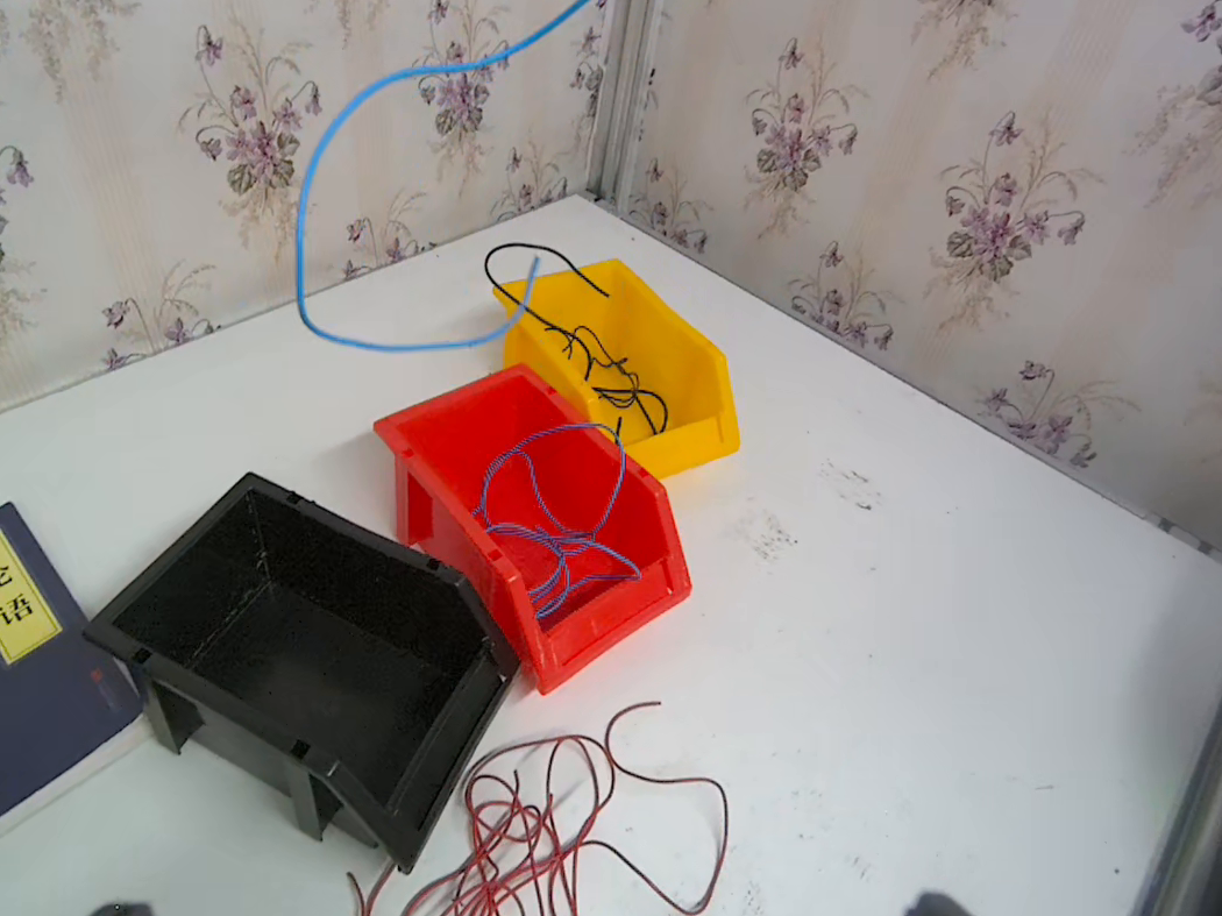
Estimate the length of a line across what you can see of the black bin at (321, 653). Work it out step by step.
True span ≈ 18.2 cm
Edge pixels: (146, 569), (469, 751)
Apparent span = sqrt((469 - 146)^2 + (751 - 569)^2) = 371 px
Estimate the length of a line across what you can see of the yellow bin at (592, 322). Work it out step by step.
True span ≈ 19.5 cm
Edge pixels: (533, 291), (738, 444)
Apparent span = sqrt((738 - 533)^2 + (444 - 291)^2) = 256 px
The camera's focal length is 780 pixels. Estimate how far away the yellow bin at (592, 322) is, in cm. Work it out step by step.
Depth = focal length * true span / apparent span = 780 * 19.5 / 256 = 59.4 cm
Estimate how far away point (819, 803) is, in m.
0.431
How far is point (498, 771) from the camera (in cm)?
42.4
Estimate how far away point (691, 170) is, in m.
0.897
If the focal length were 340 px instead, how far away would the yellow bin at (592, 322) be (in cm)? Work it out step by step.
Depth = focal length * true span / apparent span = 340 * 19.5 / 256 = 25.9 cm
